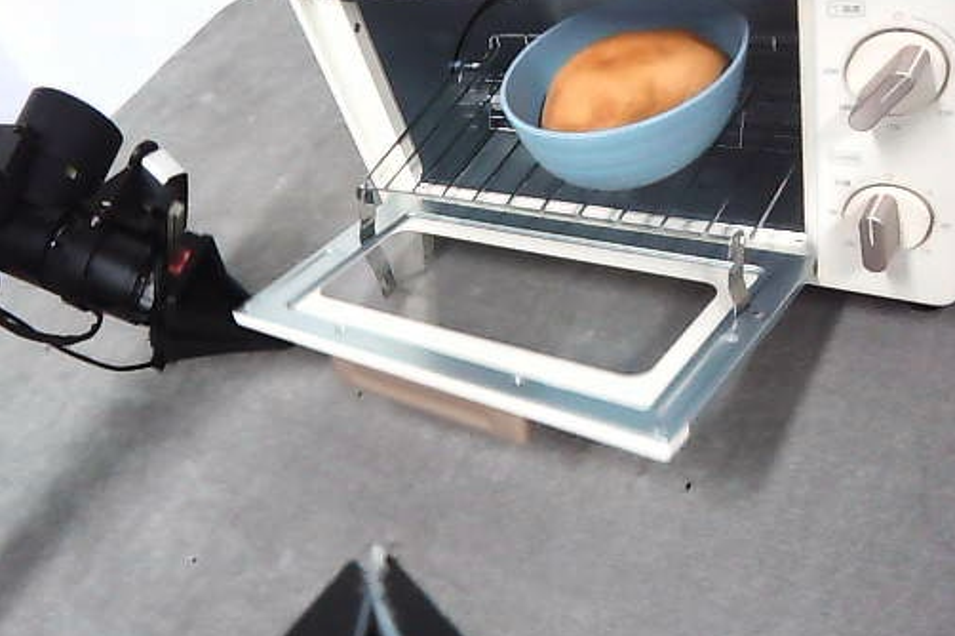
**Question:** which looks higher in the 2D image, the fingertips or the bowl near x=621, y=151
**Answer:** The bowl near x=621, y=151.

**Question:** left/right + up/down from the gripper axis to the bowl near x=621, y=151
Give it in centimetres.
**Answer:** Right: 11.2 cm, up: 4.2 cm.

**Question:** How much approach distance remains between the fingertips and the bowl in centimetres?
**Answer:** ~29.7 cm.

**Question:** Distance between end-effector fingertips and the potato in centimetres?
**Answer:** ~35.1 cm.

